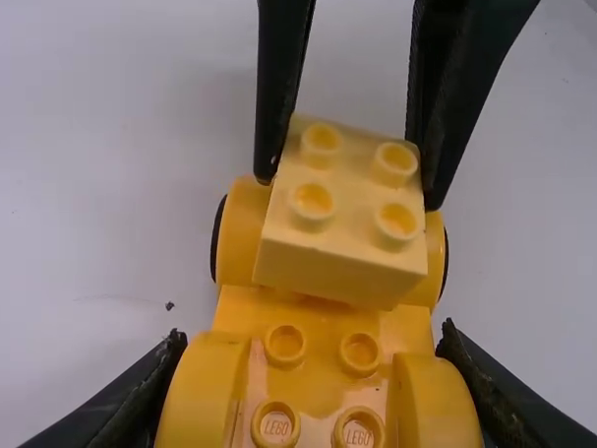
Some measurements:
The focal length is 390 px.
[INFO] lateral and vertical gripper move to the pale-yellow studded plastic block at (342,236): 0.8 cm to the right, 3.5 cm up.
